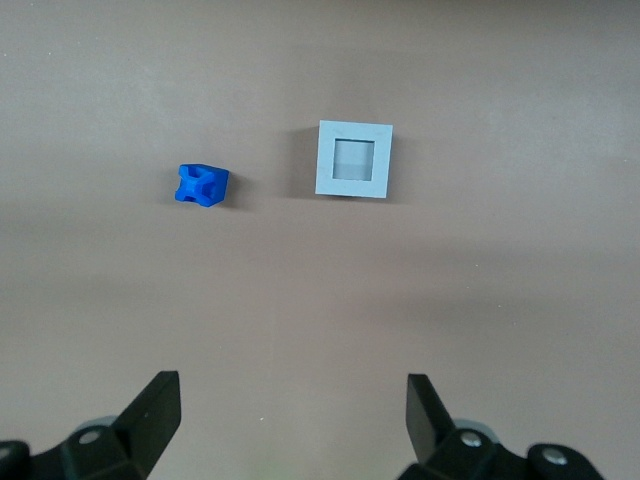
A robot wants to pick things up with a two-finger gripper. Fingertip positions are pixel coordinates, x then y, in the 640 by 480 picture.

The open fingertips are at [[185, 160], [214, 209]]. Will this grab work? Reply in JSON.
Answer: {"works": true}

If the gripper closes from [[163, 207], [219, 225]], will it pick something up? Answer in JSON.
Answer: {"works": false, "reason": "misses"}

